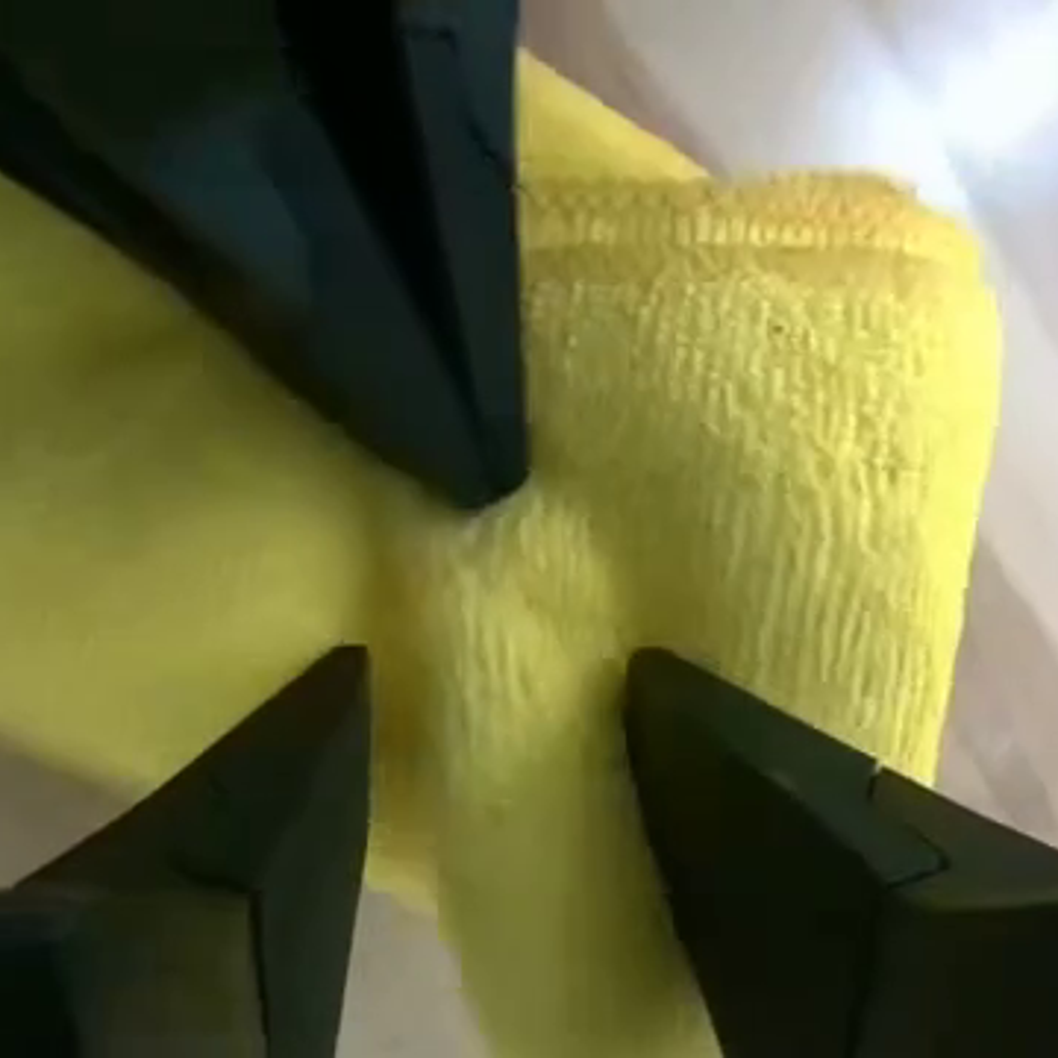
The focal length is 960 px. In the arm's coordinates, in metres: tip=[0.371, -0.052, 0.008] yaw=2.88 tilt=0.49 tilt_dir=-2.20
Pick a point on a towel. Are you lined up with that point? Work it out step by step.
Towel: pixel (498, 601)
Where the gripper would land: (531, 690)
Offset right in the picture ≈ -0.004 m
Offset up in the picture ≈ 0.010 m
Picture right, in the arm's axes = (cos(yaw), sin(yaw)) = (cos(2.88), sin(2.88)) = (-0.966, 0.259)
Picture up, in the arm's axes = (-sin(yaw), cos(yaw)) = (-0.259, -0.966)
Move = offset right · picture right + offset up · picture up = -0.004 · (-0.966, 0.259) + 0.010 · (-0.259, -0.966) = (0.001, -0.011) m
New position = tip + move = (0.371, -0.052) + (0.001, -0.011) = (0.372, -0.063) m
Distance to move = √(0.001² + (-0.011)²) = 0.011 m
Lined up (within 0.02 m)? 0.011 < 0.02, so yes
